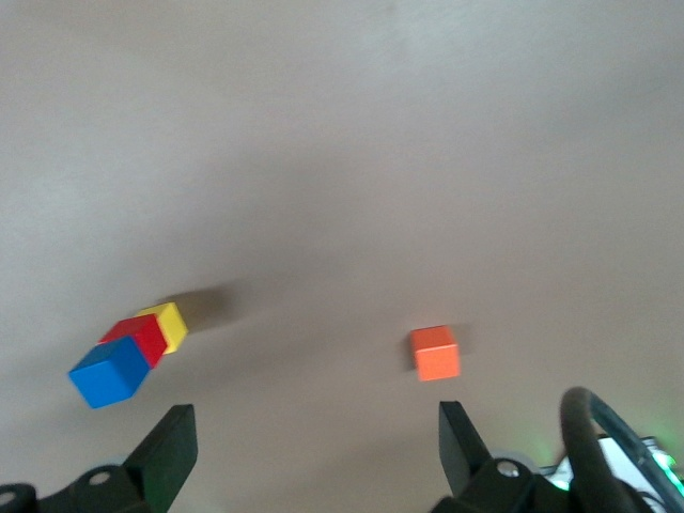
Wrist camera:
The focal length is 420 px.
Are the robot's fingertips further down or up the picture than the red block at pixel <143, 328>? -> down
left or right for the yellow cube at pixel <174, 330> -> left
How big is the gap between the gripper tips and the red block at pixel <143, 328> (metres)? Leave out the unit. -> 0.377
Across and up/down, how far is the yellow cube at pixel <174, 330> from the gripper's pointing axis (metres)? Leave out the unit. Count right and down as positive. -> (-0.206, 0.077)
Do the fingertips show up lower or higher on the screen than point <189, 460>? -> higher
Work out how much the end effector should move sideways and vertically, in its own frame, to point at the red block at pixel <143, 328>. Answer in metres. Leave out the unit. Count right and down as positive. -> (-0.216, 0.056)
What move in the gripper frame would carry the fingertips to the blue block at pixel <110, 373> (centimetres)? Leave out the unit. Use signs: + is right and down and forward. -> (-22.2, 8.4, 24.1)
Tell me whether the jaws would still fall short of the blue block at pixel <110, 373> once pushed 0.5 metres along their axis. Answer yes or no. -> no
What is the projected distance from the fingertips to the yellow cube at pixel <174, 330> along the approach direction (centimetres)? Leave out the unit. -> 36.5
